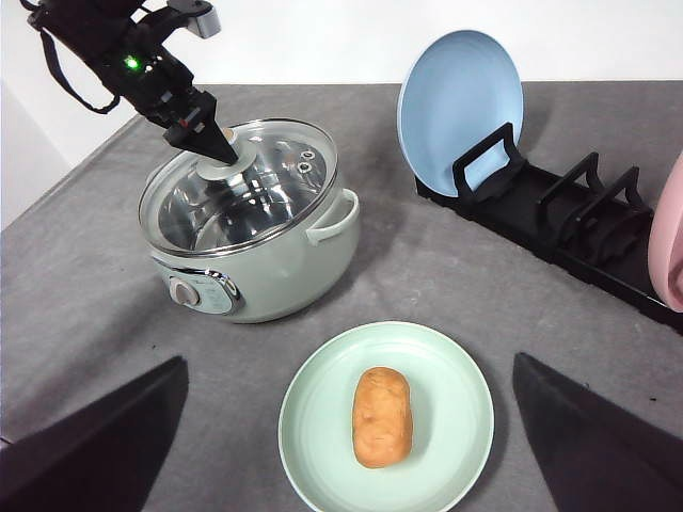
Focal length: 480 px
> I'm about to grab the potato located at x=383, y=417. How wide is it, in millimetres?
About 51 mm.
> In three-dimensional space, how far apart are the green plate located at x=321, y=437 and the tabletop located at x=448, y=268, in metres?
About 0.246 m.
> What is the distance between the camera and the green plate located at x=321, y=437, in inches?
About 18.2 in.
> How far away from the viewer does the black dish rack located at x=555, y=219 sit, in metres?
About 0.576 m.
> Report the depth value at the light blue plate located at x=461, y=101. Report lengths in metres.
About 0.629 m.
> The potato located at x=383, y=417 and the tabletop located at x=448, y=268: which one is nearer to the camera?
The potato.
